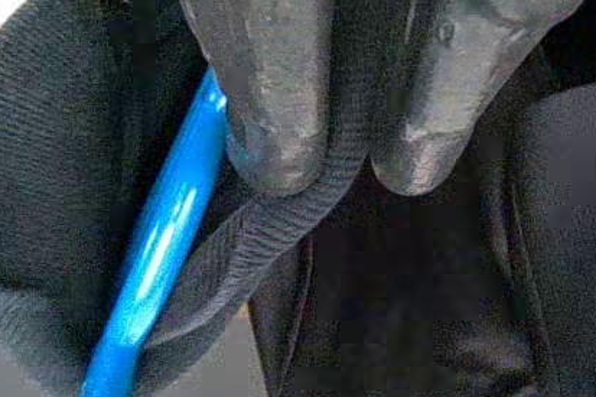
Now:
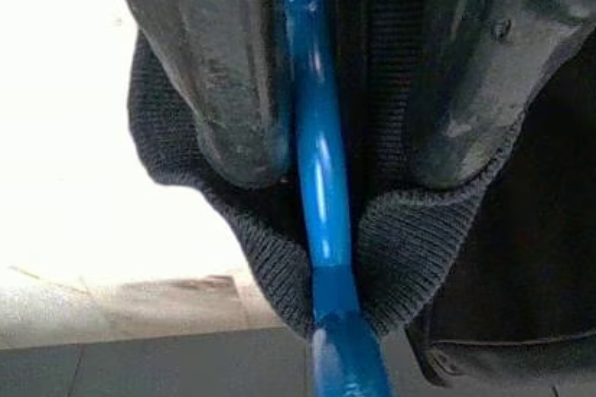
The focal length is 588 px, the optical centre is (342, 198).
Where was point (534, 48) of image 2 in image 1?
on the gripper
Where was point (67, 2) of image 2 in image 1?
out of view
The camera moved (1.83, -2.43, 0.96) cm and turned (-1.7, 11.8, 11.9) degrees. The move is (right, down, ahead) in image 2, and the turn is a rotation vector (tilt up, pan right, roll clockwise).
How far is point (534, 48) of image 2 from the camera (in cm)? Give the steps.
Same point in image 1: it moves with the camera, so can't triangulate
Estimated depth: about 5.9 cm
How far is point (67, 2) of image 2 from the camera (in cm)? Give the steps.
Same point in image 1: out of view, so can't triangulate
Estimated depth: about 88.7 cm
